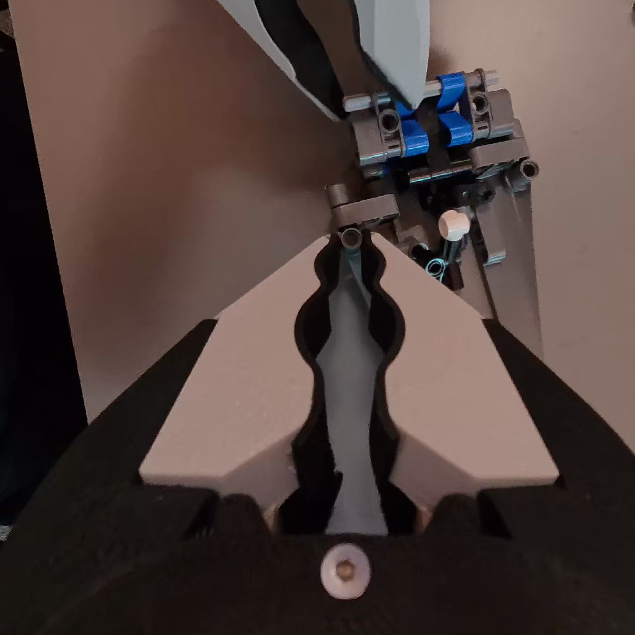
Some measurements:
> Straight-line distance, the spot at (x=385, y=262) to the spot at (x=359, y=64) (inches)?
Approximately 3.9 in.
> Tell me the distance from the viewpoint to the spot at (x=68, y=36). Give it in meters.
0.188 m or so.
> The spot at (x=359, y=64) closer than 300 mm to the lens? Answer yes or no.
Yes.
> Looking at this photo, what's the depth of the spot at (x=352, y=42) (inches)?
Roughly 6.3 in.
